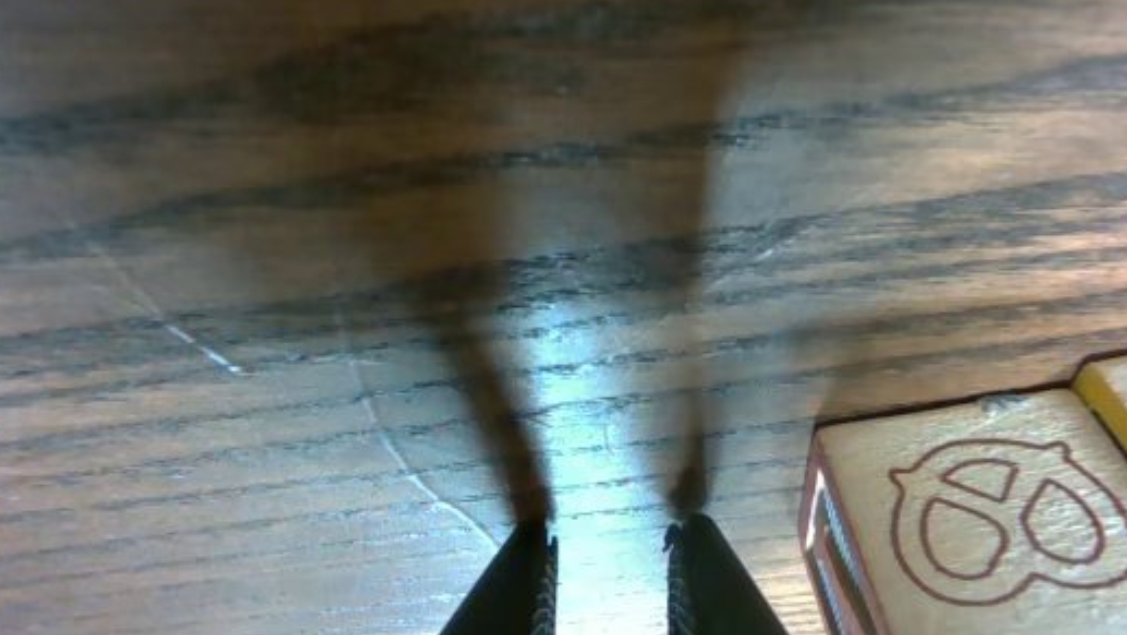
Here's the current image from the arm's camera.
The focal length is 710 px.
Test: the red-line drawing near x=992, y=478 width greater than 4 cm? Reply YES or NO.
NO.
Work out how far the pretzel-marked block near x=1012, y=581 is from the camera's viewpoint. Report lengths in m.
0.069 m.
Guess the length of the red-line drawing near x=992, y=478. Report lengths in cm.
2.3 cm.
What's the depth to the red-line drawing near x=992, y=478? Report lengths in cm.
7.6 cm.
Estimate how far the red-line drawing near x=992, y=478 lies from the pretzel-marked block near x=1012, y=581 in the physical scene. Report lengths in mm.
11 mm.
